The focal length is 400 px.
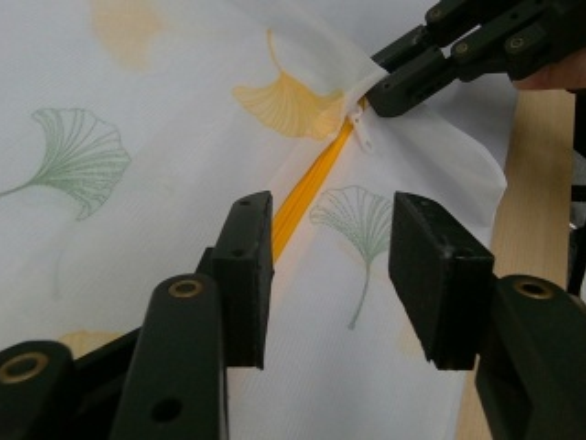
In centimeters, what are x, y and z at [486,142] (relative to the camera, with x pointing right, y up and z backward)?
(12.3, 5.0, -25.2)

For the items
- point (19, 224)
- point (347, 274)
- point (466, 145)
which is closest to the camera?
point (19, 224)

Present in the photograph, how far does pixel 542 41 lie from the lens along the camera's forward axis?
173 millimetres

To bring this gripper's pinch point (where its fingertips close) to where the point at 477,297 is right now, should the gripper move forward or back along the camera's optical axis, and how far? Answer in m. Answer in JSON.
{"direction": "back", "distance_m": 0.036}

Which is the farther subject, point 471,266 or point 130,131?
point 130,131

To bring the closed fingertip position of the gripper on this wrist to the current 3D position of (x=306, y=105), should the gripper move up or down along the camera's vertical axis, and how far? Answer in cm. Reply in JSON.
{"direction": "up", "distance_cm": 5.9}

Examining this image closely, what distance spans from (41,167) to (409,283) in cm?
13.3

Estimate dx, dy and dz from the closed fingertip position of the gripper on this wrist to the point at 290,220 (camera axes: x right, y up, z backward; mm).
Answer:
(-11, 2, -59)

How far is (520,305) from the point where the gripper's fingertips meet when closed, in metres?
0.054

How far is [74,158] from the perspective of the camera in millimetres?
148

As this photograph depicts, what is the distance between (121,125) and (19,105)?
3.6 centimetres

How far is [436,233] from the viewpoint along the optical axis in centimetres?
8.2

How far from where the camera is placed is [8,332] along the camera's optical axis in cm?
12.1

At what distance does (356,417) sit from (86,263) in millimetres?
112

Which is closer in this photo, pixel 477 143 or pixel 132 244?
pixel 132 244

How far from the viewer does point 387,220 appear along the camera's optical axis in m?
0.189

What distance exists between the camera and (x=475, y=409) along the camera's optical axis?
185 mm

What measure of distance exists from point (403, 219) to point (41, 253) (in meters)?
0.117

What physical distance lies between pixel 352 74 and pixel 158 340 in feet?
0.618

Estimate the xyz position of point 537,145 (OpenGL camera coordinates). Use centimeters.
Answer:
(18.1, 5.5, -29.3)

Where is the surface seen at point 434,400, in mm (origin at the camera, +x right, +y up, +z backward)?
(59, -74, -163)

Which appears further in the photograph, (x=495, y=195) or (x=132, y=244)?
(x=495, y=195)

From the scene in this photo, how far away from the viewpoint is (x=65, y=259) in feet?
0.440

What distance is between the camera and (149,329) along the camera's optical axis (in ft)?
0.205

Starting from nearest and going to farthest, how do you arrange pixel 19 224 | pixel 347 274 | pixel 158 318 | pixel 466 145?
1. pixel 158 318
2. pixel 19 224
3. pixel 347 274
4. pixel 466 145

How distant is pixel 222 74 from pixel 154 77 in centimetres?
3.1

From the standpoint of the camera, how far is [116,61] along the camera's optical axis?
0.561ft
